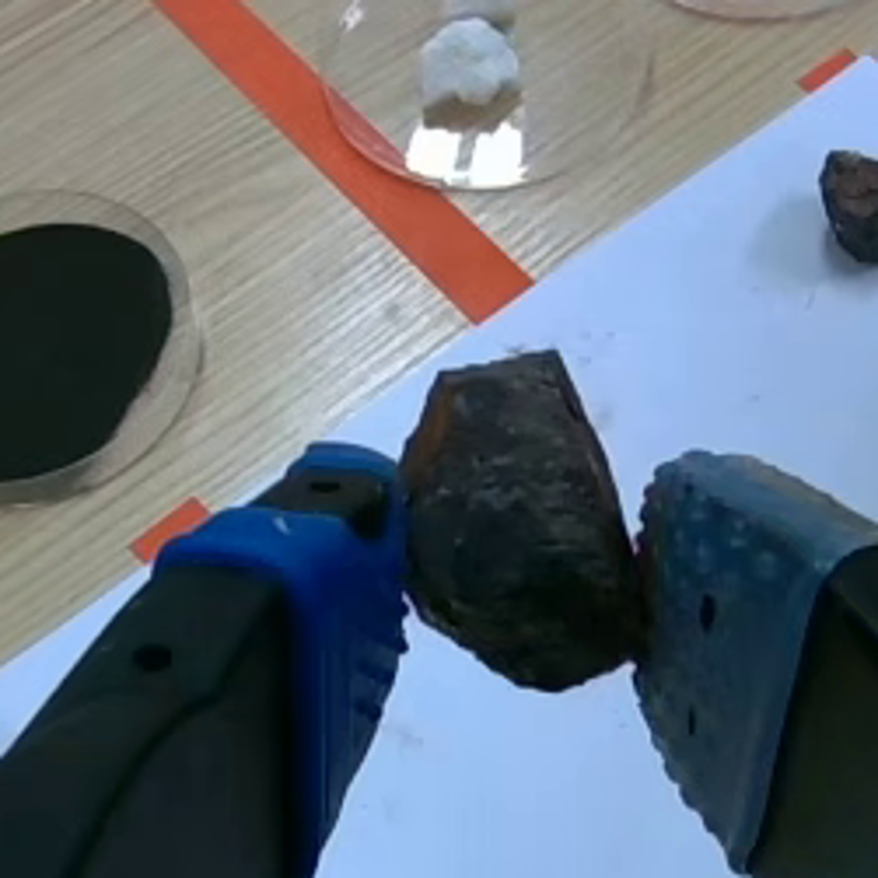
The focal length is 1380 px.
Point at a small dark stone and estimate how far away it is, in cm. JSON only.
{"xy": [522, 561], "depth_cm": 13.9}
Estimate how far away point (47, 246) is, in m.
0.373
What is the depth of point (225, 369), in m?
0.351
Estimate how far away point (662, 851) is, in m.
0.287
